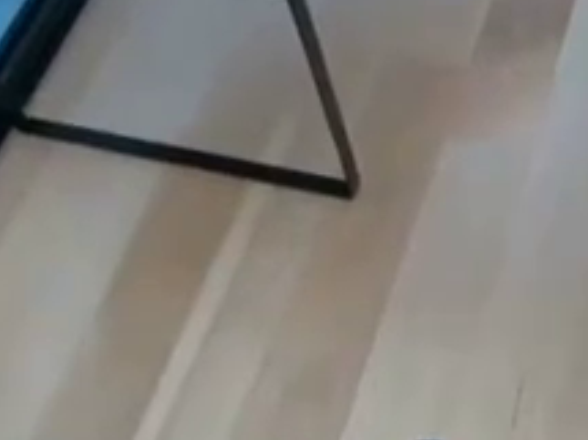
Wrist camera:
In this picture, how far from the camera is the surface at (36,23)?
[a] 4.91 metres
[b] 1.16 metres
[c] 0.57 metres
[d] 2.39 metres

[c]

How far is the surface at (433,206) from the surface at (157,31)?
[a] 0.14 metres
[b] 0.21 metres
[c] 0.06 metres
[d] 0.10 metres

[b]

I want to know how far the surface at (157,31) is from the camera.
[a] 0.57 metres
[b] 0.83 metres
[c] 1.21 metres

[a]

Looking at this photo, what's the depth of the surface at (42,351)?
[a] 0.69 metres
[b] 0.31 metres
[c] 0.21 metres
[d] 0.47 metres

[d]

